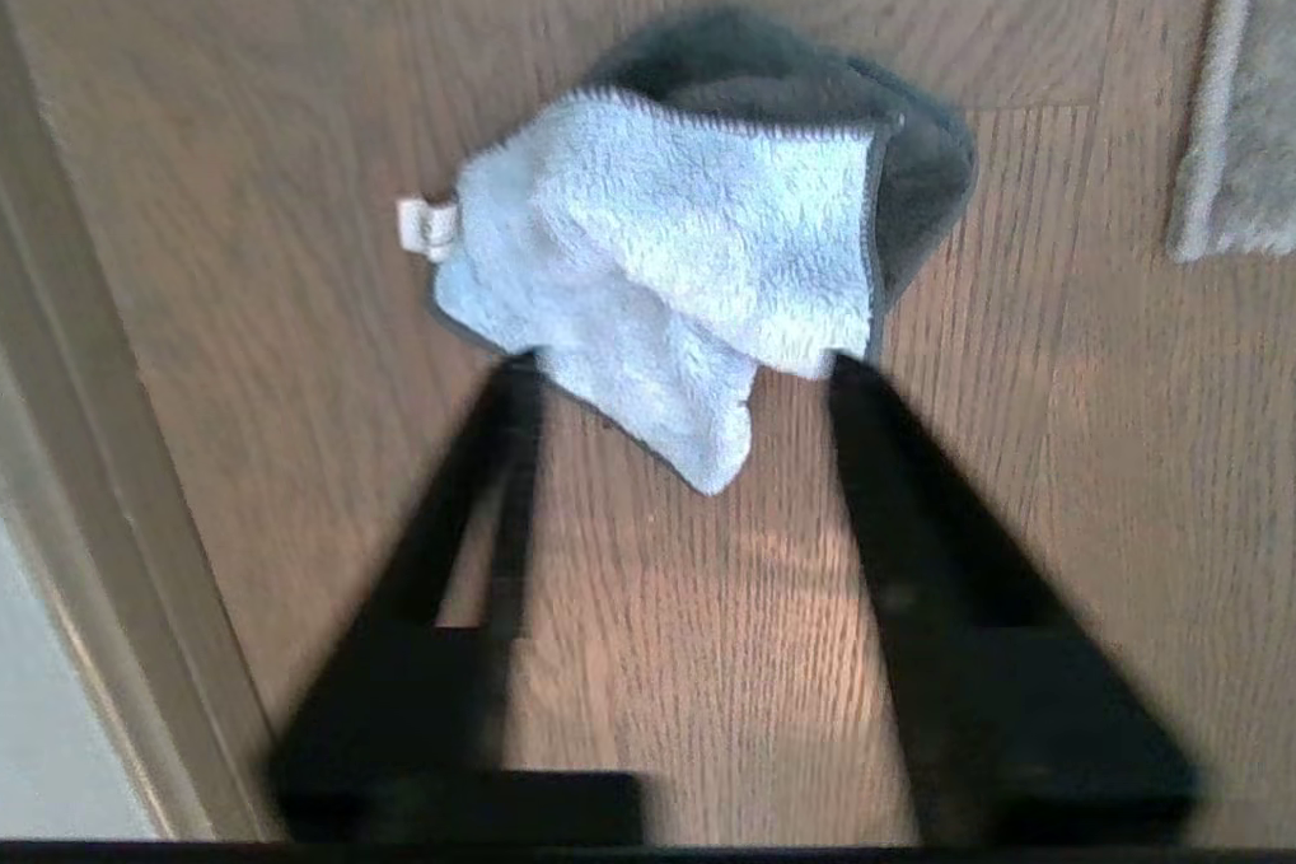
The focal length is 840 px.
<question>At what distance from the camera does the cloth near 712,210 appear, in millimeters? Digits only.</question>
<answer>232</answer>
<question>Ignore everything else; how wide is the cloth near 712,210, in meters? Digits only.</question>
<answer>0.115</answer>
